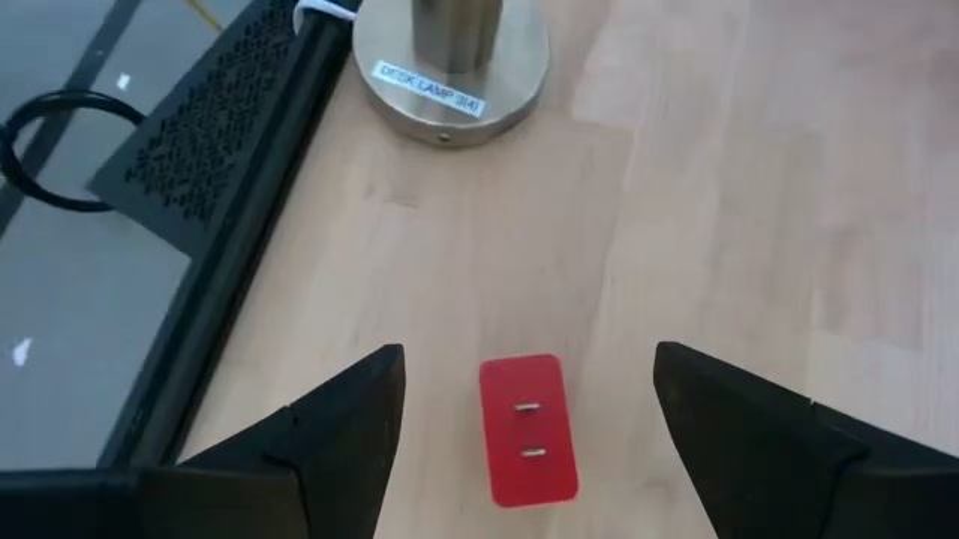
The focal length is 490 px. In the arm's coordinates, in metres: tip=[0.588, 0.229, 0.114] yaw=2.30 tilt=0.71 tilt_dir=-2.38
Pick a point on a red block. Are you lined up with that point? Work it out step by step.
Red block: pixel (528, 427)
Where the gripper would land, going straight down: (519, 387)
Gap right in the picture: about 0.003 m
Gap up in the picture: about -0.012 m
Picture right, in the arm's axes = (cos(yaw), sin(yaw)) = (cos(2.30), sin(2.30)) = (-0.666, 0.746)
Picture up, in the arm's axes = (-sin(yaw), cos(yaw)) = (-0.746, -0.666)
Move = gap right * picture right + gap up * picture up = 0.003 * (-0.666, 0.746) + (-0.012) * (-0.746, -0.666) = (0.007, 0.010) m
New position = tip + move = (0.588, 0.229) + (0.007, 0.010) = (0.595, 0.239) m
Length of the move = sqrt(0.007^2 + 0.010^2) = 0.012 m
Lined up (within 0.02 m)? 0.012 < 0.02, so yes
